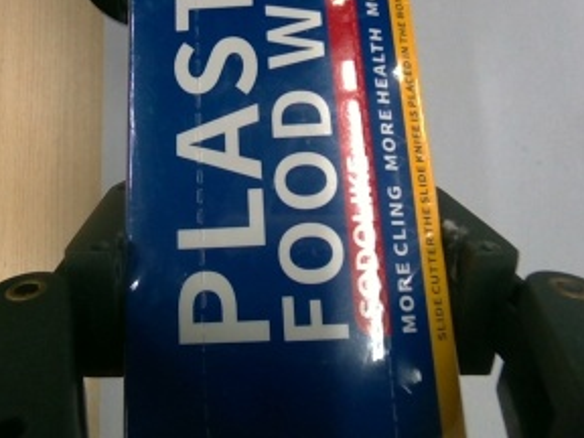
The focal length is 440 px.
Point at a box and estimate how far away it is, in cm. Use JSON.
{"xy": [290, 329], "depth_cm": 7.2}
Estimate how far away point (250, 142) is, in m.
0.079
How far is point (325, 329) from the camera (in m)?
0.071
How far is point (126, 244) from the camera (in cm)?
7.6
